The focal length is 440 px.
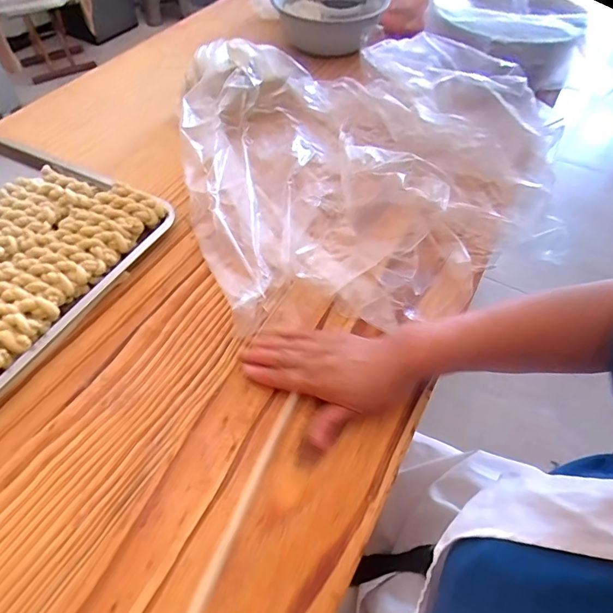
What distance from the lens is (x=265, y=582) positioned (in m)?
0.330

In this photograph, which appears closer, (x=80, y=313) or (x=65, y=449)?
(x=65, y=449)

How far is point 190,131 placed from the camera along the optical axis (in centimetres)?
53.7

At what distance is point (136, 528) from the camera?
1.158 feet

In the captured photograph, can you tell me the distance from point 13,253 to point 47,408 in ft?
0.629

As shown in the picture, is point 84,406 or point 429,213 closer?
point 84,406

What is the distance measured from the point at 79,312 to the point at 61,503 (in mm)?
193

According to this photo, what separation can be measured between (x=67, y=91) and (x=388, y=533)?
78.1 cm

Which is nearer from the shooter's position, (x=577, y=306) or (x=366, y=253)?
(x=577, y=306)

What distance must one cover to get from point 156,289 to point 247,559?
0.293m

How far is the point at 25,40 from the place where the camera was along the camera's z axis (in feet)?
4.820

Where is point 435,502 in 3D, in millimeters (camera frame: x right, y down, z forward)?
(128, 194, 433)

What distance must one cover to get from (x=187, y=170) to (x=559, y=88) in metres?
0.451

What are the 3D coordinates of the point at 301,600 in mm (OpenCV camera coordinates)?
(-3, 219, 326)

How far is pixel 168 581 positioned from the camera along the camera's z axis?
33.1cm

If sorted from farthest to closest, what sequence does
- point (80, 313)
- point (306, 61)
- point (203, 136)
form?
point (306, 61), point (203, 136), point (80, 313)

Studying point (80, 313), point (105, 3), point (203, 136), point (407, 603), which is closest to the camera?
point (407, 603)

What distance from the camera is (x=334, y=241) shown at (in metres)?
0.502

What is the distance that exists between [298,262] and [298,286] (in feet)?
0.099

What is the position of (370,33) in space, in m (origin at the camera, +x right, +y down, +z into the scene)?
(0.090, -0.385, 0.615)

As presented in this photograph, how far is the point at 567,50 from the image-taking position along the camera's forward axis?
16.77 inches

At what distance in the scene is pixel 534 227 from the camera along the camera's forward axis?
0.474 metres

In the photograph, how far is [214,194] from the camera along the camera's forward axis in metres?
0.517
